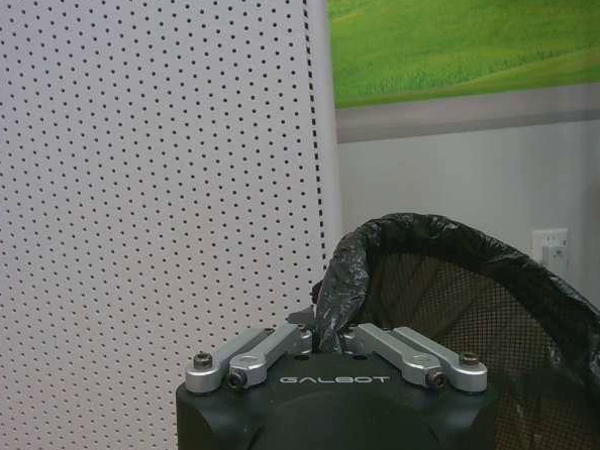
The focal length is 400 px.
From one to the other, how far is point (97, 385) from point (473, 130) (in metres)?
0.94

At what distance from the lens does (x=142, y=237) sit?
517 millimetres

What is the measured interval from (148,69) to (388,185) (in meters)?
0.66

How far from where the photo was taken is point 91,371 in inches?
21.70

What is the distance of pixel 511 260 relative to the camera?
0.29m

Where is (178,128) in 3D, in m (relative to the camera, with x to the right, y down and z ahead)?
(-0.151, -0.119, 0.493)

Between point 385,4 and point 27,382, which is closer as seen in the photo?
point 27,382

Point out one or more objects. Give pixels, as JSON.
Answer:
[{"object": "black liner", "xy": [342, 273]}]

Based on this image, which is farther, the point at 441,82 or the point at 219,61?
the point at 441,82

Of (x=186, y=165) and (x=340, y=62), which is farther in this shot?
(x=340, y=62)

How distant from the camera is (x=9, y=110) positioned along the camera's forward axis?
0.51m

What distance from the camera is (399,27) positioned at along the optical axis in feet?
3.11

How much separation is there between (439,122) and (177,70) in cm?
69.3

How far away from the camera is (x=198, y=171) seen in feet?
1.64

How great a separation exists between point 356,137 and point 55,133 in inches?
26.43

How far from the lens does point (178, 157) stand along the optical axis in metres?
0.50

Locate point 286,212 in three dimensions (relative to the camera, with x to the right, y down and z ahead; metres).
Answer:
(-0.017, -0.016, 0.497)

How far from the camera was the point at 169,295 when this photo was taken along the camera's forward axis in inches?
20.69
